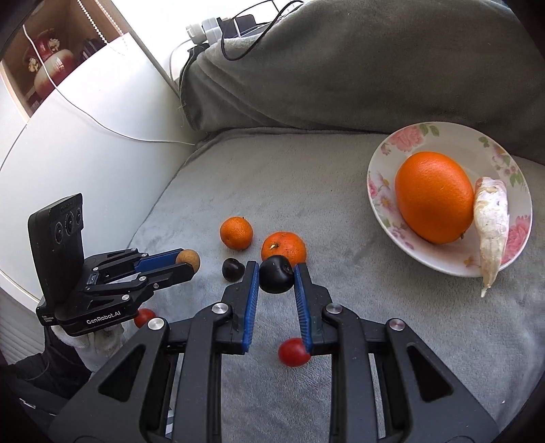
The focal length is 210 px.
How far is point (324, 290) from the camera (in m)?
0.09
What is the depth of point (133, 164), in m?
0.38
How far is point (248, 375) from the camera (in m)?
0.14
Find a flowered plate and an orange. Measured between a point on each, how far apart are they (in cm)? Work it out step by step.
Flowered plate: pixel (383, 166), depth ≈ 18.1 cm
Orange: pixel (288, 245), depth ≈ 17.7 cm
Difference across the image ≈ 11.9 cm
Depth difference = 18.1 − 17.7 = 0.4 cm
Total distance = √(difference across the image² + depth difference²) = √(11.9² + 0.4²) = 11.9 cm
